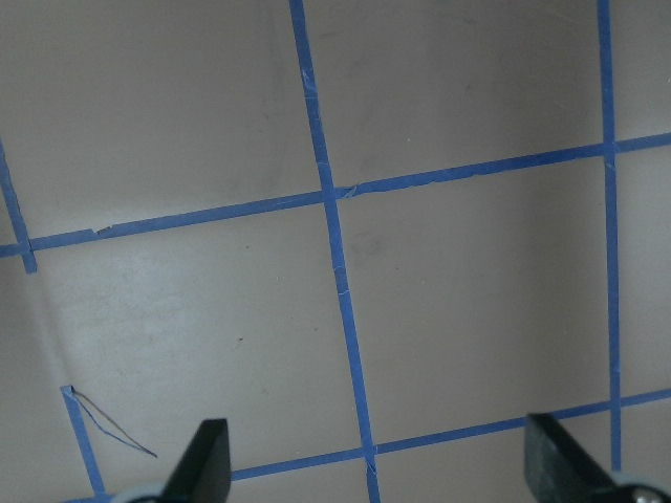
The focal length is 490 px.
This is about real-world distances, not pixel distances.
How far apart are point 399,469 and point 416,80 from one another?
0.351 m

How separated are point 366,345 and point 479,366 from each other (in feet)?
0.351

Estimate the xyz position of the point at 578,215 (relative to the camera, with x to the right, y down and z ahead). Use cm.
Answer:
(20.7, -3.1, 42.0)

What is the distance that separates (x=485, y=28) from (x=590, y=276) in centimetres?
23.1

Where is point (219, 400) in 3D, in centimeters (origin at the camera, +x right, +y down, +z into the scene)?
(-10.4, 13.2, 43.2)

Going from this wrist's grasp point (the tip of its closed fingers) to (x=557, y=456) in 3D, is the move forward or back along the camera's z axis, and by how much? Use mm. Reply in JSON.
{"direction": "back", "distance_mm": 37}

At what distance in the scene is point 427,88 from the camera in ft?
1.269

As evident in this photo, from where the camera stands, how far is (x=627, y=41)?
15.39 inches

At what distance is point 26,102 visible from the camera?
1.200 ft

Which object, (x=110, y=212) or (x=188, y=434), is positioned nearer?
(x=110, y=212)

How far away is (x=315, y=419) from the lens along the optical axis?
443 millimetres

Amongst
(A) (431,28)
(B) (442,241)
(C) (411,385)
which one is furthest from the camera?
(C) (411,385)

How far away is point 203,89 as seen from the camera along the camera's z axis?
1.227 feet

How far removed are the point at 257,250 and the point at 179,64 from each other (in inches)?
6.10

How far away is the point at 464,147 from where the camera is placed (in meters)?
0.399

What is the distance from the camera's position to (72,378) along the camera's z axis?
41.7 cm

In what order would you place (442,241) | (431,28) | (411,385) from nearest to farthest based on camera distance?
(431,28) → (442,241) → (411,385)

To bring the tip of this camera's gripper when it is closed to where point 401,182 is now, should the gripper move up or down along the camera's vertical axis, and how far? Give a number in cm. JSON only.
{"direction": "up", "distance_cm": 11.4}

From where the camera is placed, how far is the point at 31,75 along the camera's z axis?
1.188 feet

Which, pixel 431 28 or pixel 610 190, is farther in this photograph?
pixel 610 190

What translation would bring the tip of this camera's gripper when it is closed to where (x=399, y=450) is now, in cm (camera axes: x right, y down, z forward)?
(4.7, 12.9, 29.7)

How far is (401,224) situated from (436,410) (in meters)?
0.178

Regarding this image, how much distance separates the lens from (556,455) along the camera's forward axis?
123 millimetres

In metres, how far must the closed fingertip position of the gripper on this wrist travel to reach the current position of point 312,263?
0.257

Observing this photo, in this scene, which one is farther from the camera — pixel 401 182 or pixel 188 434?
pixel 188 434

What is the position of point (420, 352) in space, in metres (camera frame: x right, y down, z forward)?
(0.075, 0.091, 0.437)

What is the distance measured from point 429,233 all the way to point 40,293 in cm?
32.5
